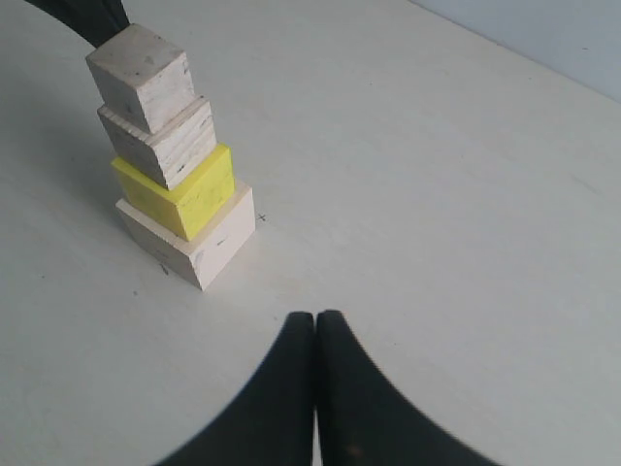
Estimate depth: the spot at pixel (341, 233). (in m) A rough figure will do.
0.49 m
Say the depth of the spot at pixel (146, 198). (in m) A rough figure will do.
0.36 m
Calculate the distance from the spot at pixel (341, 233) to the spot at pixel (389, 386). (in m) A rough figure will do.
0.40 m
nearer the camera? the spot at pixel (189, 93) or the spot at pixel (310, 259)
The spot at pixel (189, 93)
Identify whichever of the spot at pixel (327, 249) and the spot at pixel (389, 386) lies farther from the camera.
The spot at pixel (327, 249)
please estimate depth for the spot at pixel (441, 275)
(in m) A rough figure will do.
0.47 m
Could you tell me how far apart the spot at pixel (310, 259) and the spot at pixel (327, 249) really are? (in m) A rough figure will do.
0.02 m
